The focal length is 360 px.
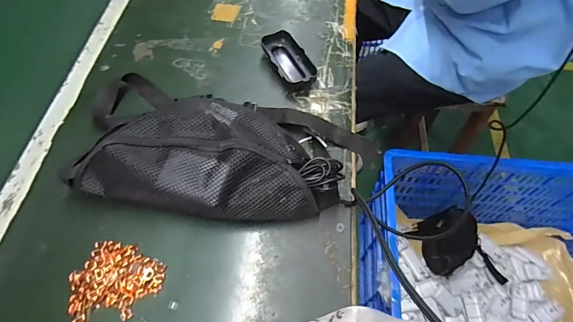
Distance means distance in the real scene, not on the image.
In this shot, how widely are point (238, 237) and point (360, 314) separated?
0.524 feet

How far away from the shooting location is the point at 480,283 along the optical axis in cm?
103.1

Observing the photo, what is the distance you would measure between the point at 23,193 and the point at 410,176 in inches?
31.41

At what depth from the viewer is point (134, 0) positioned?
626 millimetres

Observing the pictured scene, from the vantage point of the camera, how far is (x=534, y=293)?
40.43 inches

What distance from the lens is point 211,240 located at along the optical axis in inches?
16.34

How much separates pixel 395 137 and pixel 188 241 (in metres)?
1.086

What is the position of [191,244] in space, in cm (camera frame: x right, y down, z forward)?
(-10.7, 9.4, 41.1)

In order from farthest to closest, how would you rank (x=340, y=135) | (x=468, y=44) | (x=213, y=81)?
(x=468, y=44)
(x=213, y=81)
(x=340, y=135)

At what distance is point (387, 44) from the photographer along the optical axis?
2.471 feet

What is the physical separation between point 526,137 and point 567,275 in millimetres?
516

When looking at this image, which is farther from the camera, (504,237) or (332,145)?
(504,237)

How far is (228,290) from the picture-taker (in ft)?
1.278

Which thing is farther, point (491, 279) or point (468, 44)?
point (491, 279)

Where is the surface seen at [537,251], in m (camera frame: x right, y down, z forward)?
(0.764, 0.273, 1.081)

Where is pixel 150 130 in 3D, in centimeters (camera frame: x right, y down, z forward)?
(-15.5, -3.6, 41.2)

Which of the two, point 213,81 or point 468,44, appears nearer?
point 213,81

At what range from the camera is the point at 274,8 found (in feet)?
2.057

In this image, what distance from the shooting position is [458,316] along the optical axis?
3.258 ft

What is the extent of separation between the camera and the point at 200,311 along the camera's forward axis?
14.96 inches

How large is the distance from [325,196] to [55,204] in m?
0.318

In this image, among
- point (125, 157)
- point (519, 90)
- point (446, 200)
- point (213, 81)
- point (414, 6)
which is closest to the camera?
point (125, 157)

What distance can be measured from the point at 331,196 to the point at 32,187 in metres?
0.367
